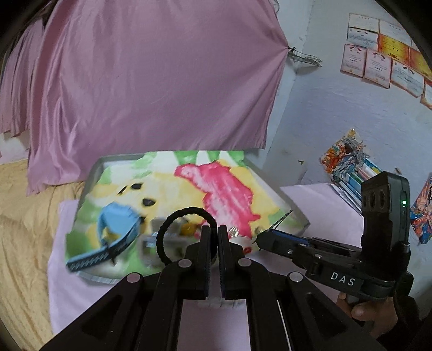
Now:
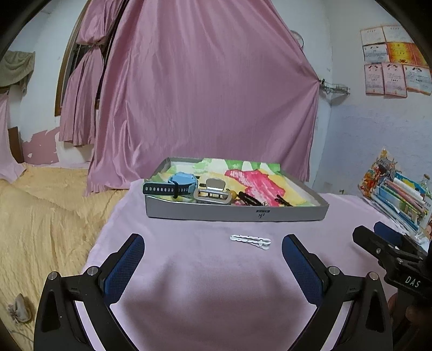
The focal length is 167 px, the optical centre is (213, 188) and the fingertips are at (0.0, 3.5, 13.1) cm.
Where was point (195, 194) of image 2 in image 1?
[138, 247]
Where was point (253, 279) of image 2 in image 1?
out of view
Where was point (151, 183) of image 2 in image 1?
[75, 261]
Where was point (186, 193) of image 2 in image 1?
[125, 247]
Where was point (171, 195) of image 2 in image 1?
[107, 259]
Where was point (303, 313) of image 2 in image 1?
out of view
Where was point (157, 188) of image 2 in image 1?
[84, 263]
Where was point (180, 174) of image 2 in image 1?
[113, 210]
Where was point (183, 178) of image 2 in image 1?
[118, 218]
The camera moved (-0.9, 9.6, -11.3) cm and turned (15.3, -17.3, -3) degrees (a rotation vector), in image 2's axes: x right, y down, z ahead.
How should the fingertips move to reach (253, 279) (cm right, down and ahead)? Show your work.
In image 1: out of view, so can't triangulate
Depth by eye ≈ 16.3 cm
Right of the camera ≈ 4.5 cm
Down from the camera ≈ 10.2 cm
Offset = (right, down, depth) - fingertips = (4.5, 10.2, 16.3) - (0.0, 3.5, 13.1) = (4.5, 6.7, 3.2) cm
Is that point where the fingertips would close? no
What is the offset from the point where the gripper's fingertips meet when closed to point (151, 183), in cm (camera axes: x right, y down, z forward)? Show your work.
In image 1: (75, 261)
Lens distortion: too large to triangulate
Depth by eye ≈ 22.6 cm
Right of the camera ≈ -8.9 cm
Down from the camera ≈ -0.7 cm
Offset = (right, down, depth) - fingertips = (-8.9, -0.7, 22.6) - (0.0, 3.5, 13.1) = (-8.9, -4.2, 9.5) cm
Is that point where the fingertips would close? no
